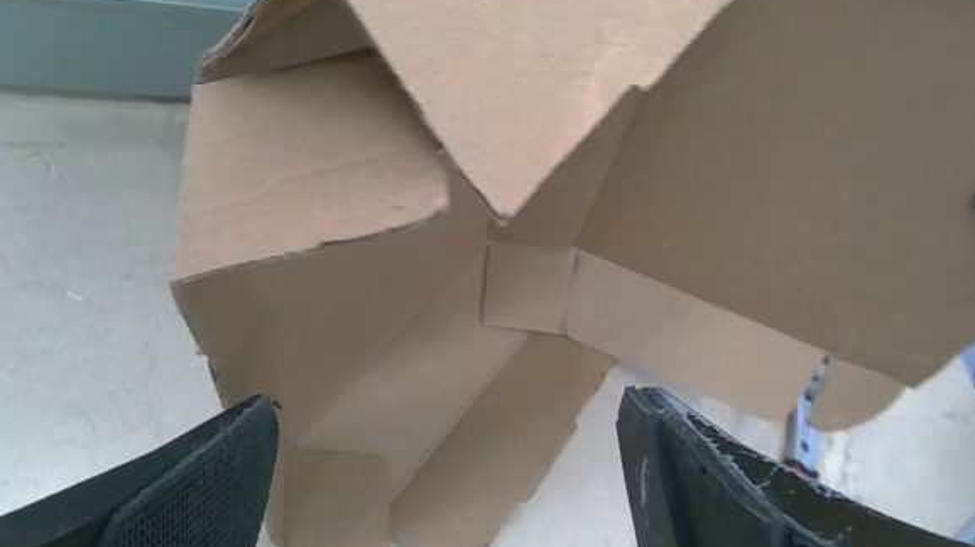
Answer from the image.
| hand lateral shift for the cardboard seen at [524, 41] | right by 0.6 inches |
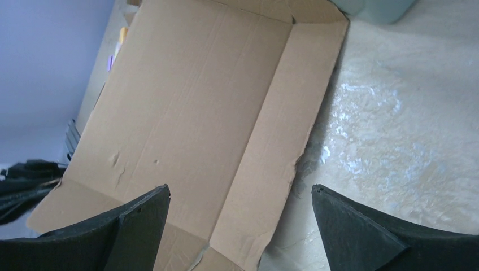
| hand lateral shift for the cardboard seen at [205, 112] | left by 1.6 inches |
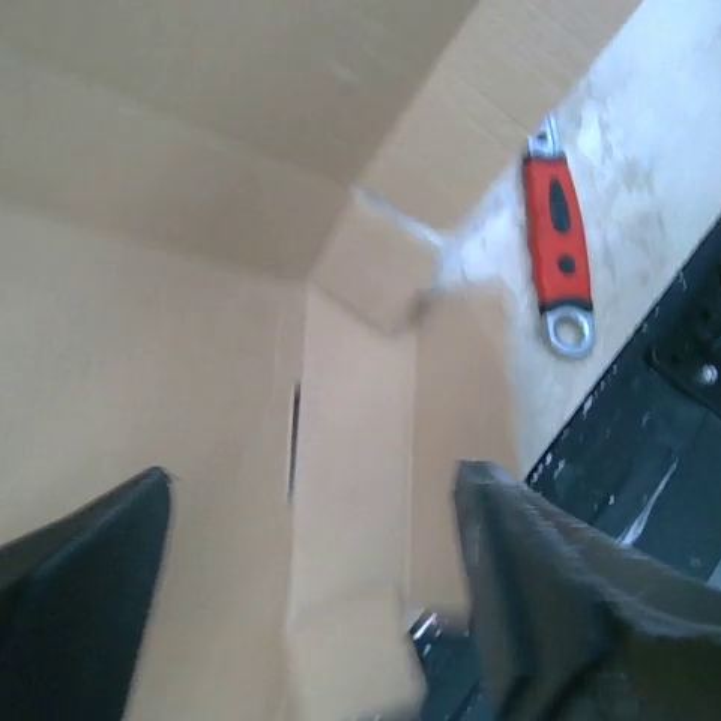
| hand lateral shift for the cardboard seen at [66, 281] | left by 5.5 inches |
